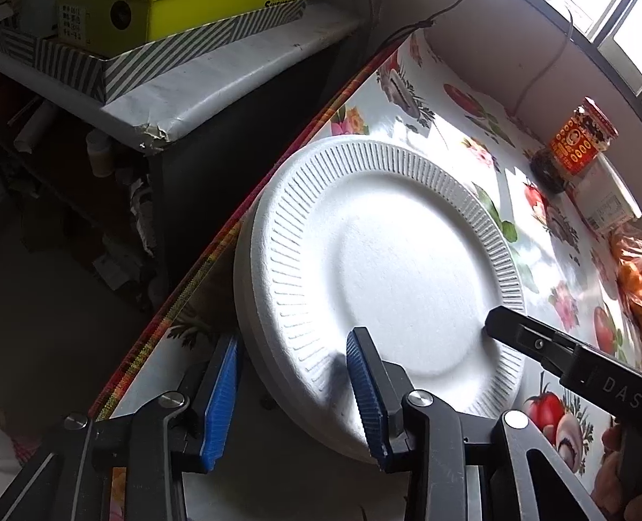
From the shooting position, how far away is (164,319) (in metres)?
0.120

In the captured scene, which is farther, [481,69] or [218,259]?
[481,69]

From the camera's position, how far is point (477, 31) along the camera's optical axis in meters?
0.410

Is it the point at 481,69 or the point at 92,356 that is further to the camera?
the point at 92,356

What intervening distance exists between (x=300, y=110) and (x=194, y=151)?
0.276 meters

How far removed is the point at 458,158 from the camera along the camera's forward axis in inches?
11.29

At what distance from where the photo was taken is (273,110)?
37.9cm

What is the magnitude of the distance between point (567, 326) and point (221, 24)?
1.349ft

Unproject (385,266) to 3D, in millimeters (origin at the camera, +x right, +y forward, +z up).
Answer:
(32, 160, -3)

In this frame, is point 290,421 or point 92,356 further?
point 92,356

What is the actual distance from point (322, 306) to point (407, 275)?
5.4 cm

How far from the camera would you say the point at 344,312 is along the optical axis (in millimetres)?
139

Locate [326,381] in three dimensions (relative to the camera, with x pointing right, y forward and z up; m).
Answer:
(0.003, 0.115, -0.044)

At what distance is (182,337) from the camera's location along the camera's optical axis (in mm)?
120

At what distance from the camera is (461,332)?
161 mm

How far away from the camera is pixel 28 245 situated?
0.631 m

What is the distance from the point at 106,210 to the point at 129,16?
0.349 meters

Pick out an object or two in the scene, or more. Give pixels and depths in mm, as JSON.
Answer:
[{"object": "dark shelf", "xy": [208, 82], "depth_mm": 225}]
